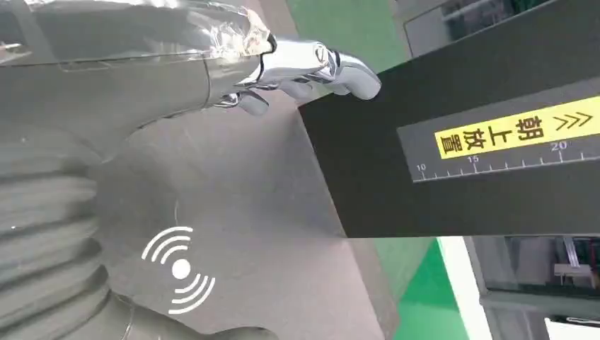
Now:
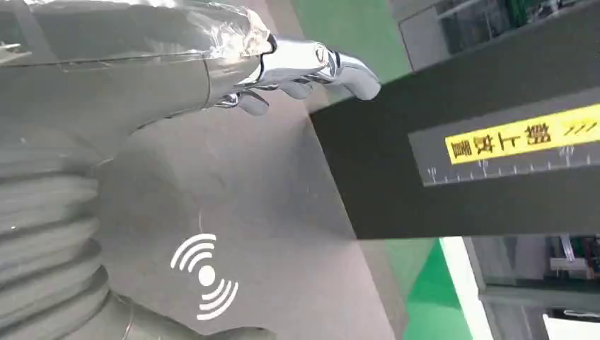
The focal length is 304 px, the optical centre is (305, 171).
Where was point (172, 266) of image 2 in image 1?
[144, 258]
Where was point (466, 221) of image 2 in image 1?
[458, 219]
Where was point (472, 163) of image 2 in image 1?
[463, 158]
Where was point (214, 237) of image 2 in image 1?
[190, 229]
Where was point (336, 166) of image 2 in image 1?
[325, 162]
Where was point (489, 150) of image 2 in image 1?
[480, 145]
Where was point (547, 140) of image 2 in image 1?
[540, 135]
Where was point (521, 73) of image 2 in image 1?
[513, 64]
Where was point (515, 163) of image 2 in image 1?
[506, 159]
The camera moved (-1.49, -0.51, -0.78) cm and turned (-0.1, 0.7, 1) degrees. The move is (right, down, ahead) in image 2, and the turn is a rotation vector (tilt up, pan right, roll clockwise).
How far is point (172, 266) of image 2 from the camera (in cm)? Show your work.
Same point in image 1: (144, 258)
Lens distortion: small
Corrected for the turn = (144, 258) rotated by (0.1, -0.7, -1) degrees = (141, 261)
Disparity in x = 141 - 172 = -31 px
Pixels from centre = 141 - 305 = -164 px
Depth = (focal length · move right - pixels from centre · move ahead) / disparity = (304 · (-1.49) - (-164) · (-0.78)) / (-31) = (-452.96 - 127.92) / (-31) = -580.88 / (-31) = 18.7 cm
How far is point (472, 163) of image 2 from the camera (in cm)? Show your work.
Same point in image 1: (463, 158)
Lens distortion: small
Corrected for the turn = (463, 158) rotated by (0.1, -0.7, -1) degrees = (458, 155)
Disparity in x = 458 - 472 = -14 px
Pixels from centre = 458 - 305 = 153 px
Depth = (focal length · move right - pixels from centre · move ahead) / disparity = (304 · (-1.49) - 153 · (-0.78)) / (-14) = (-452.96 - (-119.34)) / (-14) = -333.62 / (-14) = 23.8 cm
